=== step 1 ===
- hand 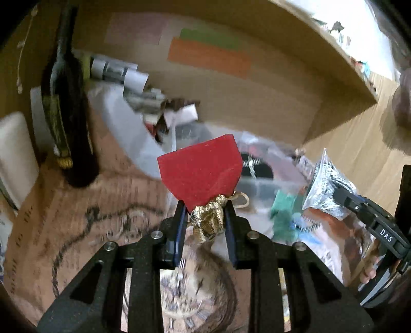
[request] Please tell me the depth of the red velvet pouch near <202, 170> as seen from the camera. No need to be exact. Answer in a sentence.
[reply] Along the camera's viewing axis, the red velvet pouch near <202, 170> is 13 centimetres out.
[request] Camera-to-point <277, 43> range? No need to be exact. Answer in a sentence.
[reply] The distance between the lens and point <277, 43> is 28 centimetres.
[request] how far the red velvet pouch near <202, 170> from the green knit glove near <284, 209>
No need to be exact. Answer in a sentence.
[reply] Measured in 3D, the distance from the red velvet pouch near <202, 170> to the green knit glove near <284, 209> is 20 centimetres.
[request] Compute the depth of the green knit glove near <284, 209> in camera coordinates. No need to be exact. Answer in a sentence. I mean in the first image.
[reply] Relative to the camera, the green knit glove near <284, 209> sits at a depth of 24 centimetres.
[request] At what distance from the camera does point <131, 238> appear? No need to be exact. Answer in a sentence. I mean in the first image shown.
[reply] From where the picture was taken, point <131, 238> is about 17 centimetres away.
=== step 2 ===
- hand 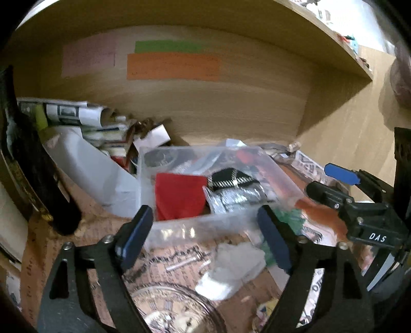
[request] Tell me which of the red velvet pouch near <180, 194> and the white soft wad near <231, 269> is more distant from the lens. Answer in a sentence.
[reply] Of the red velvet pouch near <180, 194> and the white soft wad near <231, 269>, the one sitting further away is the red velvet pouch.
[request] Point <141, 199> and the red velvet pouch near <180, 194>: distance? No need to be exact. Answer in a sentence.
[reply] The distance separating point <141, 199> and the red velvet pouch near <180, 194> is roughly 6 centimetres.
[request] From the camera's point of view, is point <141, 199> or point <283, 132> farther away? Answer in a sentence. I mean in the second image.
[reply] Of point <283, 132> and point <141, 199>, the more remote from the camera is point <283, 132>.
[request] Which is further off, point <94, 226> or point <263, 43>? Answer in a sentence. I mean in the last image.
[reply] Of point <94, 226> and point <263, 43>, the one with the larger depth is point <263, 43>.
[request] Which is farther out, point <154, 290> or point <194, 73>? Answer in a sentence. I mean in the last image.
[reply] Ranking point <154, 290> and point <194, 73> by depth, the farther comes out as point <194, 73>.
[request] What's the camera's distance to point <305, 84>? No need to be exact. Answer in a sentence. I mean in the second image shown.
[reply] The camera depth at point <305, 84> is 37 centimetres.
